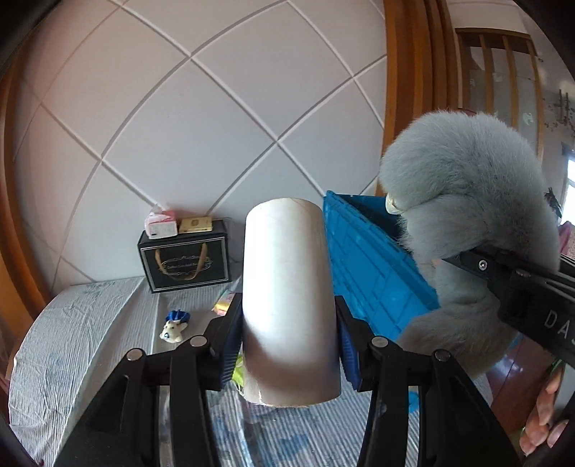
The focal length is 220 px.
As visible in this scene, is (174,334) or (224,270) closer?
(174,334)

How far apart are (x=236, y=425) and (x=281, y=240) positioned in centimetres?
41.3

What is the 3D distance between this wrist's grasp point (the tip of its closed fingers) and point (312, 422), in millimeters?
359

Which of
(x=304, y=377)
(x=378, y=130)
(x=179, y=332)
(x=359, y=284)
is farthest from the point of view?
(x=378, y=130)

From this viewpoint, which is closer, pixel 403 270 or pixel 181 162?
pixel 403 270

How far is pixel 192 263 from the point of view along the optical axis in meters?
0.61

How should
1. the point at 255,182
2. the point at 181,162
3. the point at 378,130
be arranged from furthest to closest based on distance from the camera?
1. the point at 378,130
2. the point at 255,182
3. the point at 181,162

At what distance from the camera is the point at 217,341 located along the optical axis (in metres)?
0.07

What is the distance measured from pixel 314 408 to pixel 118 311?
0.58 m

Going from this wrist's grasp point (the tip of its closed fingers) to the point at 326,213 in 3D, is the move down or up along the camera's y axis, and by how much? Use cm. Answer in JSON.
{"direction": "up", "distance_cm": 11.6}

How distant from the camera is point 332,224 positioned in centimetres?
55.5

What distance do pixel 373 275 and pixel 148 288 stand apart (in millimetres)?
667

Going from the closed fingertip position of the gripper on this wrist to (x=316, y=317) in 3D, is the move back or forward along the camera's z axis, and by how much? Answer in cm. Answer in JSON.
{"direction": "back", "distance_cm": 5.7}

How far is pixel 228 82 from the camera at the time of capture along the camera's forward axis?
0.52 meters

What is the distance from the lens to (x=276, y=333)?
69 mm

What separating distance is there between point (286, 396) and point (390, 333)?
0.30 m

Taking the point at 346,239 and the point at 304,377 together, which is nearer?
the point at 304,377

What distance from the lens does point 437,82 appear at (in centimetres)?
60.4

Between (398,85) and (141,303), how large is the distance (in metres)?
1.17

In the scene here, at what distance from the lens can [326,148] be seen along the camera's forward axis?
0.74 m

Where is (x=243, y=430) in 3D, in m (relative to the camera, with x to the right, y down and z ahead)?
(-0.079, 0.343, 0.291)

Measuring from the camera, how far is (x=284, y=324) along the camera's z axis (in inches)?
2.73

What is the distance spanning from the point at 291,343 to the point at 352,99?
2.890ft

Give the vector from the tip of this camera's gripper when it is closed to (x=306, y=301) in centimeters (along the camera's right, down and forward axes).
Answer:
(0.7, -1.5, -5.6)

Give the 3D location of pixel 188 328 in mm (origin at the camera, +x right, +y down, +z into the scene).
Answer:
(-256, 222, 503)

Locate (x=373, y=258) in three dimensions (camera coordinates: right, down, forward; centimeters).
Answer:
(14.9, 2.6, 35.9)

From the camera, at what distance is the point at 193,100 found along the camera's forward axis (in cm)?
50.9
